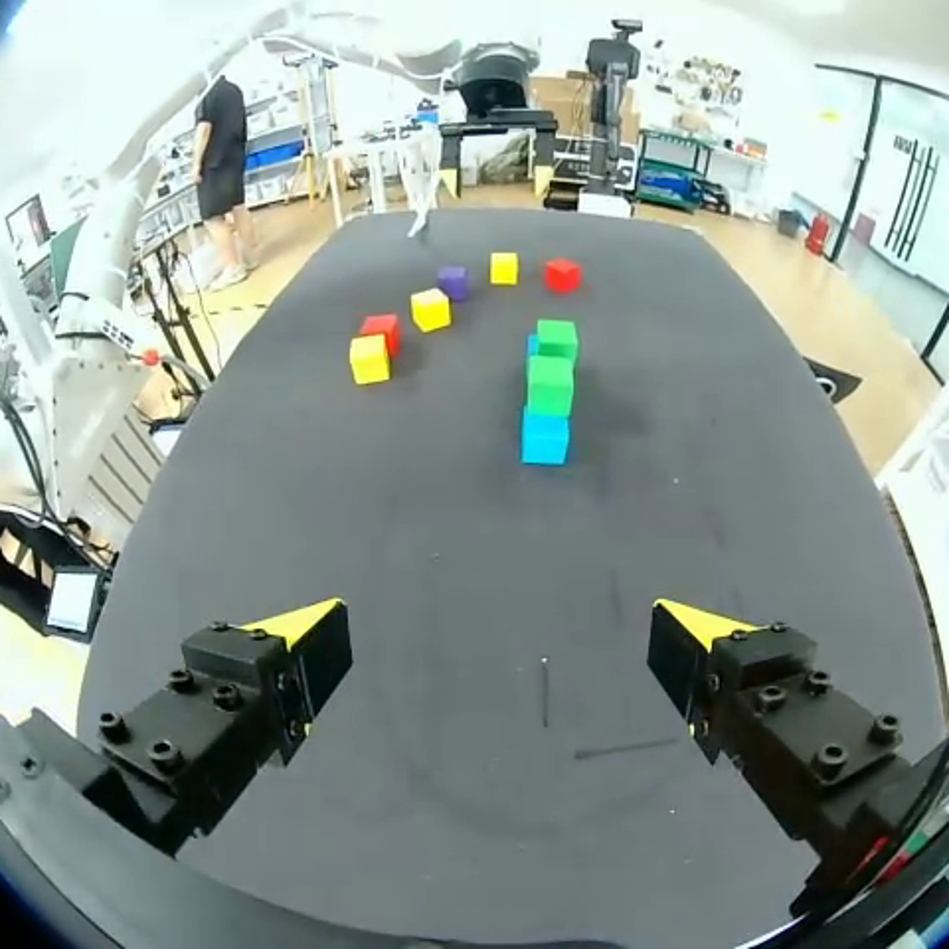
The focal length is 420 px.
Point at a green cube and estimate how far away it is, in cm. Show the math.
Pixel: (548, 370)
Edge pixels: (549, 356), (549, 414)
Apparent size = 414 - 356 = 58 px
Physical size ≈ 4.1 cm
Distance = focal length × physical size / apparent size = 420 × 4.1 / 58 = 29.7 cm
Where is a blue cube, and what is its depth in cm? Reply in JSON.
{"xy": [544, 433], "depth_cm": 28.3}
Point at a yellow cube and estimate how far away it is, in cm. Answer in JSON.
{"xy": [368, 350], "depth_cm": 33.5}
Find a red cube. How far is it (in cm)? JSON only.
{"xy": [562, 271], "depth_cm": 44.6}
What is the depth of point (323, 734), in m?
0.176
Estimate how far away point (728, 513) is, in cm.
28.0
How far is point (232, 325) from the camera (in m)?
1.801
